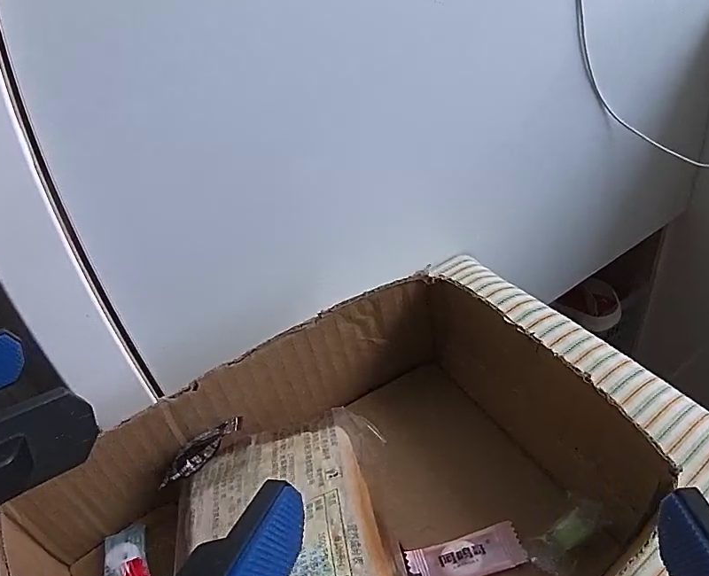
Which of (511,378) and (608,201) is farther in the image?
(608,201)

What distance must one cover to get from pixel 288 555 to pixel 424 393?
19.0cm

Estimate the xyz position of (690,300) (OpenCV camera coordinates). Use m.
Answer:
(0.445, 0.009, 0.631)

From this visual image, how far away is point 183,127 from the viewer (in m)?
0.244

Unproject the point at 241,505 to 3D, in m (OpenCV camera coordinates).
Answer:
(-0.048, 0.083, 0.201)

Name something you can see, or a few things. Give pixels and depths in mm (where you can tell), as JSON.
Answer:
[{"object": "open cardboard box", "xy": [553, 363], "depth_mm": 217}, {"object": "small green candy", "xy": [575, 527], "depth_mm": 200}, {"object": "white panel", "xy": [340, 53], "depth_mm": 269}, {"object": "large wrapped bread block", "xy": [314, 523]}, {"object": "pink sachet", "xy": [469, 557], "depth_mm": 207}, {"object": "black patterned packet", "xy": [198, 452], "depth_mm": 235}]

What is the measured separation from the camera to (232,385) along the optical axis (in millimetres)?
248

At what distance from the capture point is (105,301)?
262mm

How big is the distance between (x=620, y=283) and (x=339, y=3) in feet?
1.929

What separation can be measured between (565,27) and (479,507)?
0.322 metres

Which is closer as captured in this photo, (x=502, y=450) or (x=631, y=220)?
(x=502, y=450)

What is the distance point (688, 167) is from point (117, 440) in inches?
24.52

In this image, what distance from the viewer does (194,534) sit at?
19.7 cm

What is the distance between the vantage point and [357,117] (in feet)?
0.972

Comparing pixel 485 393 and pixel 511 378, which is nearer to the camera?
pixel 511 378

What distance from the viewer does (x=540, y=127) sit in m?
0.378

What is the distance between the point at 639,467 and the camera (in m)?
0.181

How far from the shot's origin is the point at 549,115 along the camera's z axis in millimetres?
378
